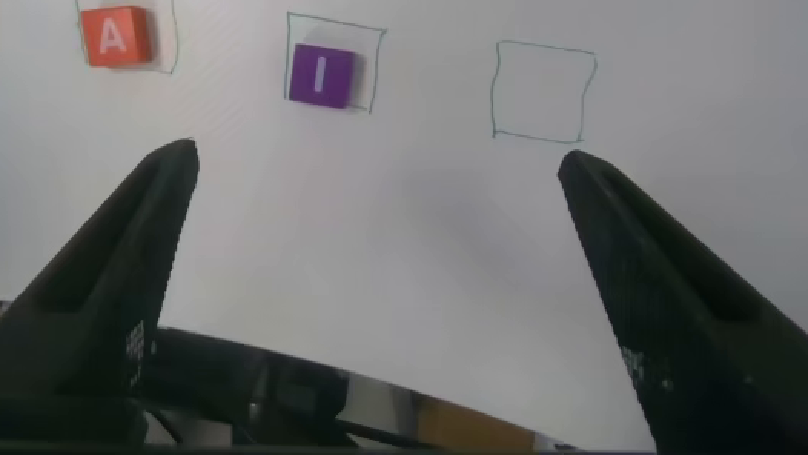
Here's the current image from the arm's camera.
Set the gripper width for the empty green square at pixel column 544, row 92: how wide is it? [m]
Close to 0.049 metres.
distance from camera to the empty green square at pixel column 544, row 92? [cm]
About 26.0 centimetres.
